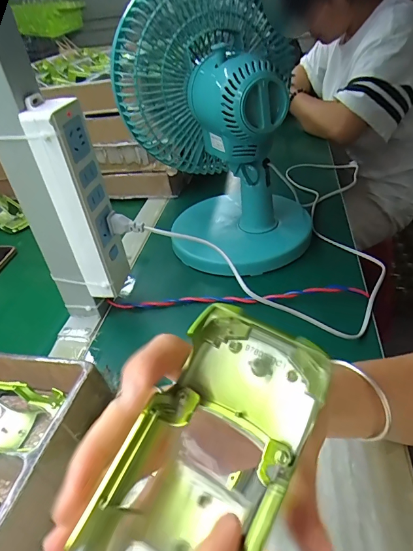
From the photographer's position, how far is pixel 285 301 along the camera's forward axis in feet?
1.366

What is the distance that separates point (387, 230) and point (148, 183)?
74.2cm

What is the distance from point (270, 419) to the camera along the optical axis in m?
0.144

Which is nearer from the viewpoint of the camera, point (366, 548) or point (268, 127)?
point (366, 548)

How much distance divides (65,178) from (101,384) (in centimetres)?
18.1

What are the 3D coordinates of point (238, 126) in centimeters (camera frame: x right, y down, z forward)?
(3.2, -15.0, 37.1)

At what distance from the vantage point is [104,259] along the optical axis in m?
0.384

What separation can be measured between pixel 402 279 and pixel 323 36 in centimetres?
94.8

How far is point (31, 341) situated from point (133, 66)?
0.425 metres

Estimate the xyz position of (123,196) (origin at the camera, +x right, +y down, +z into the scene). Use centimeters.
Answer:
(-15.8, -15.1, 71.3)

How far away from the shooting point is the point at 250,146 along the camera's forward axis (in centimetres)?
40.5

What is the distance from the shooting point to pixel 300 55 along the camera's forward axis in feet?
3.776

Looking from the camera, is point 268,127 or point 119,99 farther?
point 119,99

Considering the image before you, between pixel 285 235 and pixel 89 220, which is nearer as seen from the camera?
pixel 89 220

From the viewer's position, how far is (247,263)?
0.471 metres

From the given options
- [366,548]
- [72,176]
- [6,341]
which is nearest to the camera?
[366,548]

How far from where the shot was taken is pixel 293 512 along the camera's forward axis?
5.28 inches

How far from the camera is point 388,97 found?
0.791 metres

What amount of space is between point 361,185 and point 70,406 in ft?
3.169

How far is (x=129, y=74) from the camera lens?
0.418 meters

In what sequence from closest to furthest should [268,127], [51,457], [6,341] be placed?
[51,457] → [268,127] → [6,341]

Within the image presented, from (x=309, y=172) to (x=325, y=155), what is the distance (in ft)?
0.517

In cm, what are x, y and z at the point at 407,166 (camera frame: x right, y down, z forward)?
(54.1, -29.2, 99.3)
